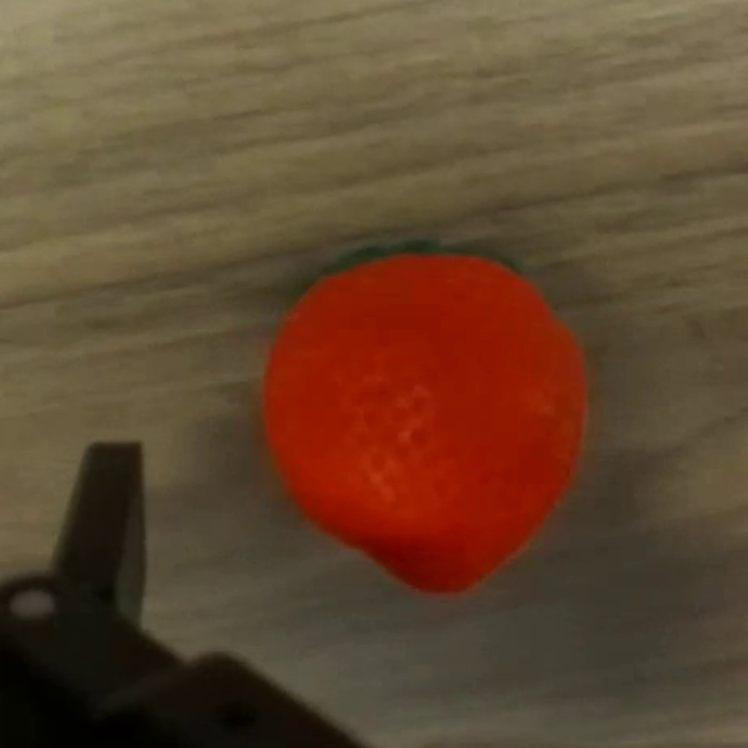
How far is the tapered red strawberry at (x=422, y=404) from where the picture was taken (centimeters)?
15.2
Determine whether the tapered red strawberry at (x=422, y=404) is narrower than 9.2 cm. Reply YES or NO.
YES
